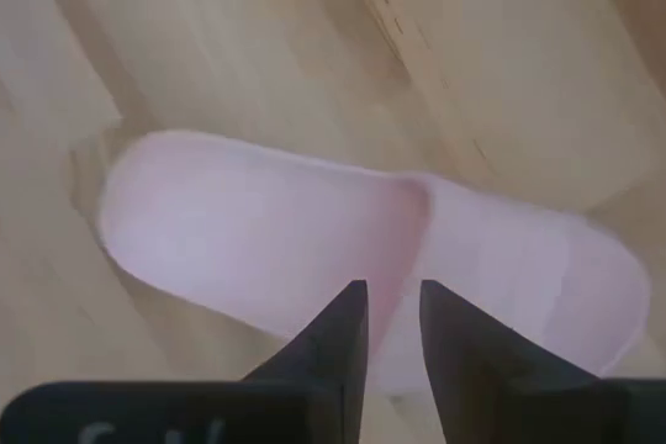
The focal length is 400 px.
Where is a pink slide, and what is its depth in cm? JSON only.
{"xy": [247, 226], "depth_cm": 21.1}
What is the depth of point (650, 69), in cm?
20.8
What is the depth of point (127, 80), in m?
0.209
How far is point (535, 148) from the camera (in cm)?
21.0
